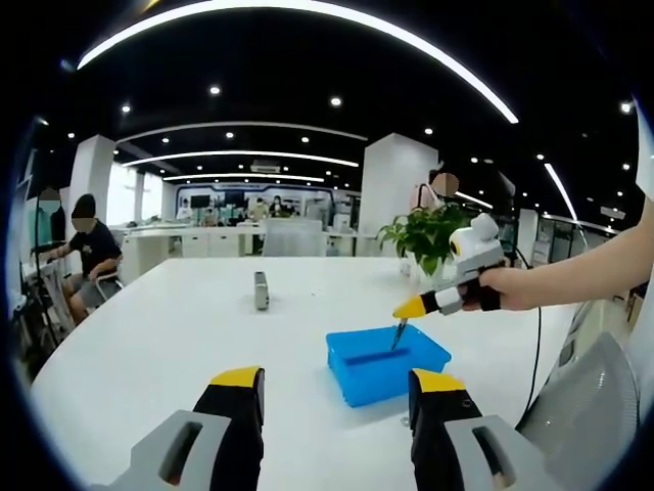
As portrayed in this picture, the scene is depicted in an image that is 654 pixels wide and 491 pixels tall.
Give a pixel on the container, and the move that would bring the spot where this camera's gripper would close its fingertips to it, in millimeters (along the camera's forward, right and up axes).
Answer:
(376, 389), offset (124, 44, -98)

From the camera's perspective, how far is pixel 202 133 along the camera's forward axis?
116.80 inches

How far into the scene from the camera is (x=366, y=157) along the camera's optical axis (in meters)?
3.694

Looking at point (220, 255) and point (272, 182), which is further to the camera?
point (272, 182)

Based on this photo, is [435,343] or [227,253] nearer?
[435,343]

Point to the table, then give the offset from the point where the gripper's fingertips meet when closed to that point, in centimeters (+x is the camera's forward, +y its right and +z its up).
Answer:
[164, 337], offset (19.3, -35.4, -8.4)

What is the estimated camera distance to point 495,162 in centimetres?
309.9

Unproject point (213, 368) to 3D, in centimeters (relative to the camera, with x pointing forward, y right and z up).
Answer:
(27.3, -20.1, -16.4)

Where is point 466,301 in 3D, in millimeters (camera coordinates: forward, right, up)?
(264, 179, -50)

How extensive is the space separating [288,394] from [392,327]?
0.211 meters

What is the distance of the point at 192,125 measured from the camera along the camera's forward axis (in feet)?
8.282

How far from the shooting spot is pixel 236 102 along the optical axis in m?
2.242

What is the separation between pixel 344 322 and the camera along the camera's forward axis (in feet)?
1.601

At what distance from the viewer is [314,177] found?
16.048 feet

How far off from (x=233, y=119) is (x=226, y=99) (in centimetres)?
61.5

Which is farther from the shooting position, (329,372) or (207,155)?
(207,155)

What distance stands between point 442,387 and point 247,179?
5686 mm

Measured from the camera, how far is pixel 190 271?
73.4 cm

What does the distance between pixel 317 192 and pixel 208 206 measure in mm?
2783
